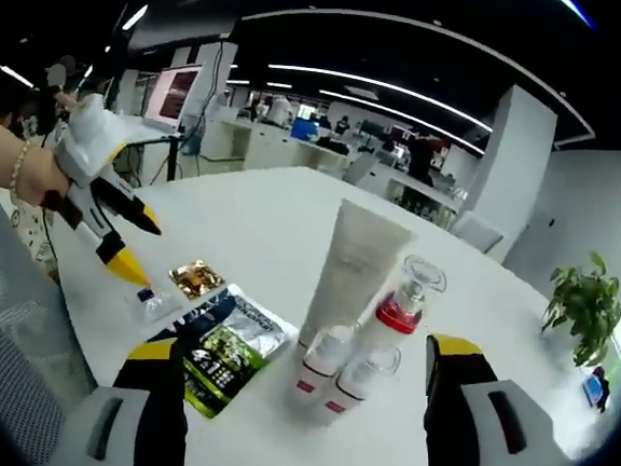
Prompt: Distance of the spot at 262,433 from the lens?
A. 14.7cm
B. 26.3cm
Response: A

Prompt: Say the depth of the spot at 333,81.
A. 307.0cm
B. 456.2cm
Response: B

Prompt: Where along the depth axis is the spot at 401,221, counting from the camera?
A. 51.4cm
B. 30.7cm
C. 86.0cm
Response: C

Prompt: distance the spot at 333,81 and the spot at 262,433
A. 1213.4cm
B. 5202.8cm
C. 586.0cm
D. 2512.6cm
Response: C

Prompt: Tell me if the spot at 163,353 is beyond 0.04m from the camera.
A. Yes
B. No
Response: A

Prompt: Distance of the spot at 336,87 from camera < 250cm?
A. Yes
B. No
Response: B

